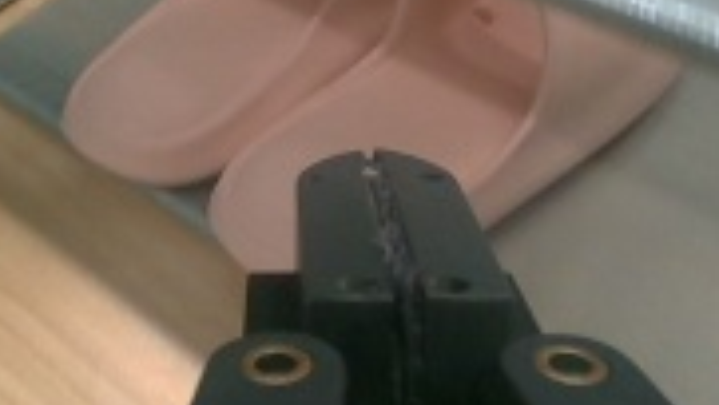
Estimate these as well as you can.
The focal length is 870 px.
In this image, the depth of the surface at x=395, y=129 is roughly 35.0 cm.
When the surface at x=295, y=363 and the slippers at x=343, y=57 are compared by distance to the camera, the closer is the surface at x=295, y=363.
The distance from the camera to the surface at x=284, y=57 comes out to 37.9 cm.
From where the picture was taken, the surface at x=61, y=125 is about 39.5 cm away.
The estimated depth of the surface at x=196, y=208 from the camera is 36.0 cm.
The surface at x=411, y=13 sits 37.4 cm from the camera.
